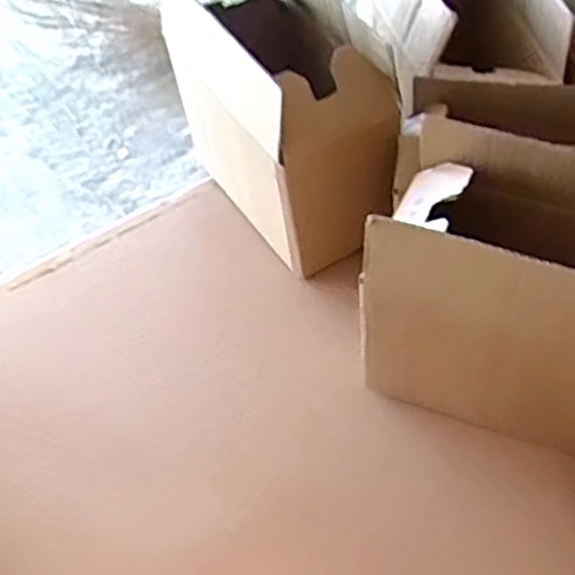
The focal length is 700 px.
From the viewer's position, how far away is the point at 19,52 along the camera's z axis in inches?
96.77

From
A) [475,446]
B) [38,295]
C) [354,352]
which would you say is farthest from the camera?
[38,295]

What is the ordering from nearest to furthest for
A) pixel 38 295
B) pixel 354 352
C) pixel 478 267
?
pixel 478 267 → pixel 354 352 → pixel 38 295

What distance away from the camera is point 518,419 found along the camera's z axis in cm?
57.6

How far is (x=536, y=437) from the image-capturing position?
1.889ft

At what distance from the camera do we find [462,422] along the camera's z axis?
2.024 ft

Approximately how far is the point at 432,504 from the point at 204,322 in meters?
0.295

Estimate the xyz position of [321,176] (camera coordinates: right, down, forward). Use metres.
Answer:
(0.035, -0.102, 0.675)

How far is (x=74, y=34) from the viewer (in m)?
2.386

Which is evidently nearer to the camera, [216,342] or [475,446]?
[475,446]

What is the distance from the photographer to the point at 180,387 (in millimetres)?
706

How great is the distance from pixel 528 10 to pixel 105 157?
159.1 centimetres

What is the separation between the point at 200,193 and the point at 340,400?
0.310 m

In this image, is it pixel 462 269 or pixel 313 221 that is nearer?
pixel 462 269

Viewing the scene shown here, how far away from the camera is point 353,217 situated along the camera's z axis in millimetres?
712

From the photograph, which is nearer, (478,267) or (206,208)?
(478,267)

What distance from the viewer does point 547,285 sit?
459mm

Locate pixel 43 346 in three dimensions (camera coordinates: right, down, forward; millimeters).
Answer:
(-236, 62, 728)

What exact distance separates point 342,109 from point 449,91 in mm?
96

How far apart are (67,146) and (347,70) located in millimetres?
1659

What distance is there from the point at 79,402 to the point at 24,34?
2103mm

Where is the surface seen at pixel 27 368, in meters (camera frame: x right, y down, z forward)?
(-0.248, 0.083, 0.716)

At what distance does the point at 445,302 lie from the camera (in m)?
0.511
